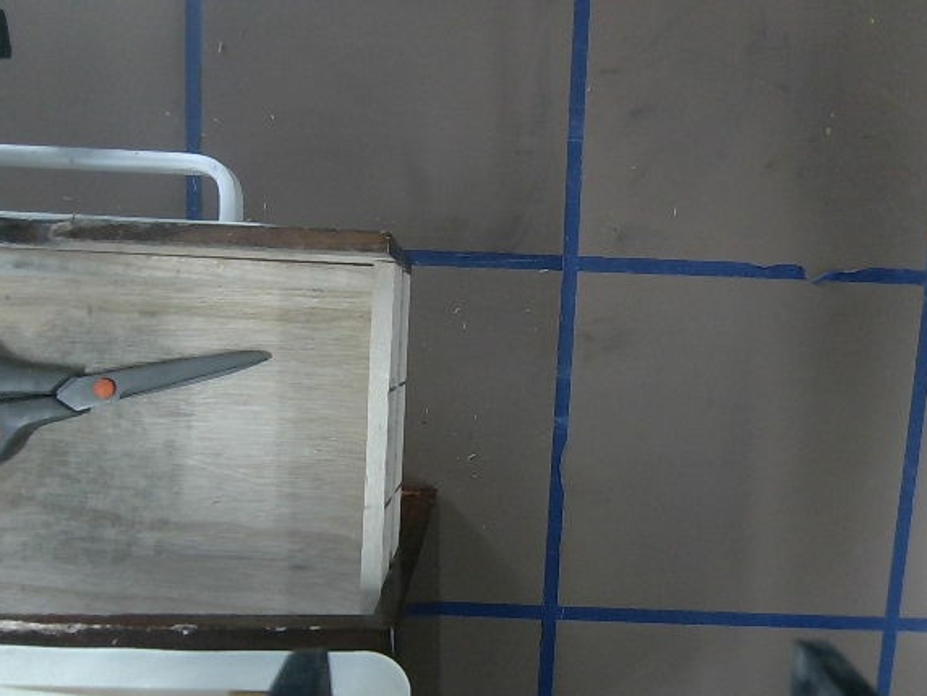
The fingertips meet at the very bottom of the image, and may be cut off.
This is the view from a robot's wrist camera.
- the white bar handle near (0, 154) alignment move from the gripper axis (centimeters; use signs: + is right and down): [-23.6, -14.4]
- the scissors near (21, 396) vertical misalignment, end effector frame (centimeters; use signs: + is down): -3.3
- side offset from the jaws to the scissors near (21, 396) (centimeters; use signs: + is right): -25.0
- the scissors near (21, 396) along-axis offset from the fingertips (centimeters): 21.2
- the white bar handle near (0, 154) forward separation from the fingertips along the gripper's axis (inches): 7.4
